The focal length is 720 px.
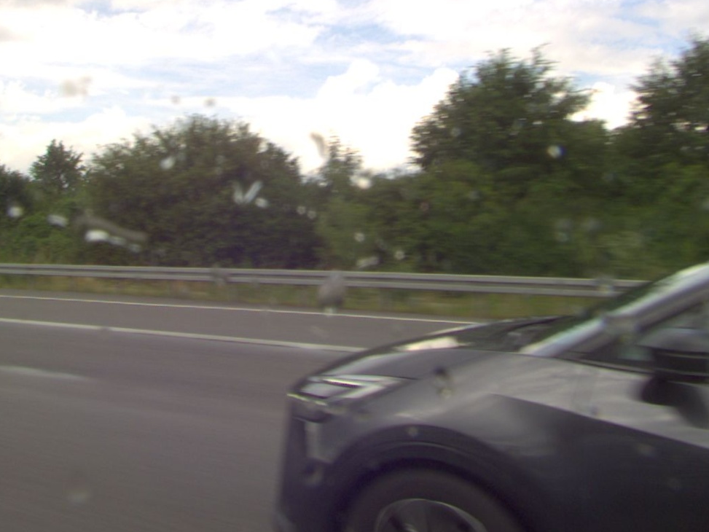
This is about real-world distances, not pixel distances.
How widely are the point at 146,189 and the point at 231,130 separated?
4.72 m

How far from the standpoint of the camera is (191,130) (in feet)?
109

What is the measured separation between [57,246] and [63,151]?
2681cm

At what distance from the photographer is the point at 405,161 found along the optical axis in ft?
106

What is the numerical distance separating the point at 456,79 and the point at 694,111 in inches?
373

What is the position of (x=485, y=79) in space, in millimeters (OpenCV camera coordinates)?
(5436, -7589, 31078)

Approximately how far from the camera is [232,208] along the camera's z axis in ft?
99.0

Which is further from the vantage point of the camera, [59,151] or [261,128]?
[59,151]

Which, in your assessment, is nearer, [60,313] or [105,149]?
[60,313]

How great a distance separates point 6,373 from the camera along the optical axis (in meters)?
7.41

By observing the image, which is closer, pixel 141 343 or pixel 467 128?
pixel 141 343

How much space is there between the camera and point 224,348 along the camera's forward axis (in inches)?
380

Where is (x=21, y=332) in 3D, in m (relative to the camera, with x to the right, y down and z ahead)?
(-5.27, 1.03, 10.77)

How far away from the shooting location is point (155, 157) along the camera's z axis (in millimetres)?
33296

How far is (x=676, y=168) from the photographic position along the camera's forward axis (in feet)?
100

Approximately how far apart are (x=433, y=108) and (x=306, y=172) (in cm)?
730

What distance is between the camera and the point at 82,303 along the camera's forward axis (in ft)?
50.7

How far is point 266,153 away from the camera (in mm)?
34968

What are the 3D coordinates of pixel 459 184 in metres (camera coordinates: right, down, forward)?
(3.68, -2.83, 26.56)

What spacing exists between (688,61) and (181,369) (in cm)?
3009

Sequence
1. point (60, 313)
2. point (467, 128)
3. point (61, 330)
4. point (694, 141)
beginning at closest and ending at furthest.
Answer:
point (61, 330) → point (60, 313) → point (467, 128) → point (694, 141)

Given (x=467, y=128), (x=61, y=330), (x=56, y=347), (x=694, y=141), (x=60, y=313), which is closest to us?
(x=56, y=347)

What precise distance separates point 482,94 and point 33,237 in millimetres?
25236
